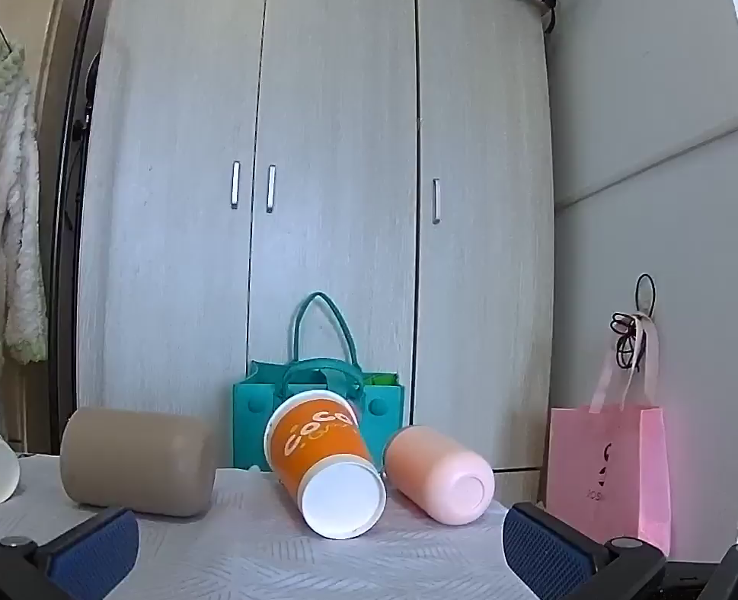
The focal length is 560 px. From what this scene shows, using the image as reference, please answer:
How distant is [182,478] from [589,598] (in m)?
0.352

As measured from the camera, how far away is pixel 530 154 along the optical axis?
1.317 m

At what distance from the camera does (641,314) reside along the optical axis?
0.984m

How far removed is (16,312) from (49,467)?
64.4cm

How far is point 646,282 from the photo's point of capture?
997 mm

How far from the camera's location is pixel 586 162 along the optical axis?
1240mm

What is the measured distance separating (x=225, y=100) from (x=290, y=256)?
0.374 metres

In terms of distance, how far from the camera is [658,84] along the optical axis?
94.6 centimetres

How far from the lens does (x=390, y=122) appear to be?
1.232 metres

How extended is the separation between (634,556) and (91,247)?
1.166 m

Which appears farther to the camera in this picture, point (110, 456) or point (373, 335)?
point (373, 335)

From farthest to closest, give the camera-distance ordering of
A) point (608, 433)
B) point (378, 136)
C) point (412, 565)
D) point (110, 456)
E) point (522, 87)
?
point (522, 87) > point (378, 136) > point (608, 433) > point (110, 456) > point (412, 565)

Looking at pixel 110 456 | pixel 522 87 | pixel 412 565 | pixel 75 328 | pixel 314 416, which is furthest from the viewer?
pixel 522 87

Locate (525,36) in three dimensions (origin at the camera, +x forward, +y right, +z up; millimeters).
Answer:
(1331, 412, 692)

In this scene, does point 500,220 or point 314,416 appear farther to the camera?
point 500,220

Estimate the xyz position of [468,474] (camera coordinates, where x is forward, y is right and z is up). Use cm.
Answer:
(41.0, 7.7, -13.0)

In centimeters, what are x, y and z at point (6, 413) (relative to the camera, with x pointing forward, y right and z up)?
(105.3, -79.8, -22.8)

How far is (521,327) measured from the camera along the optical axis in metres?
1.295

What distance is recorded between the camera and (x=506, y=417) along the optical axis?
4.194 ft

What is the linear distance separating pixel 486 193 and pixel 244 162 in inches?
21.42

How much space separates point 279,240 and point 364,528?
85.1 cm

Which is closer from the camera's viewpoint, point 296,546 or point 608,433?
point 296,546

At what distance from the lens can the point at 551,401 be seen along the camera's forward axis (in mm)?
1312
